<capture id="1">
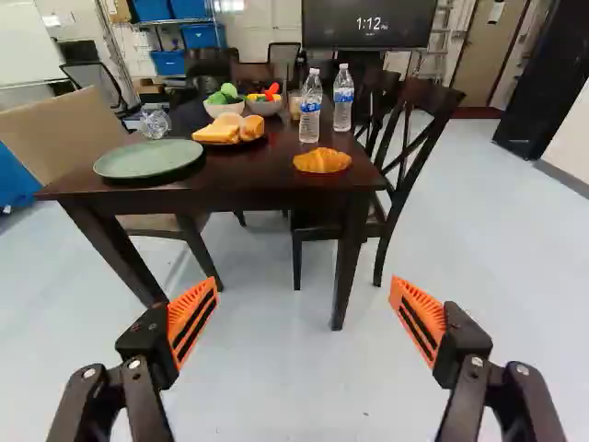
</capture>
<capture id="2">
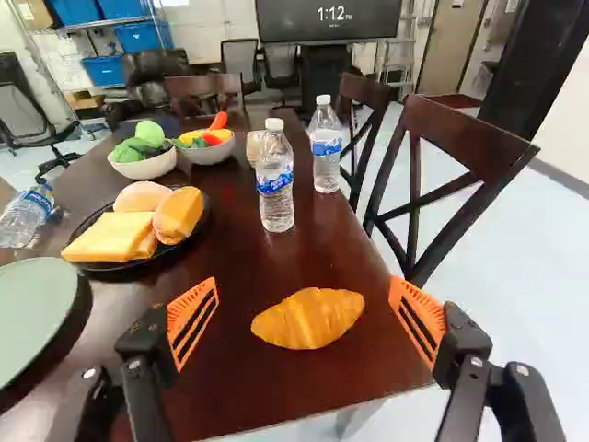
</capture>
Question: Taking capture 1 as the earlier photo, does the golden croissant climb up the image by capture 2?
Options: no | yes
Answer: no

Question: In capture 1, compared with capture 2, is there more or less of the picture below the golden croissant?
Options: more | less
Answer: more

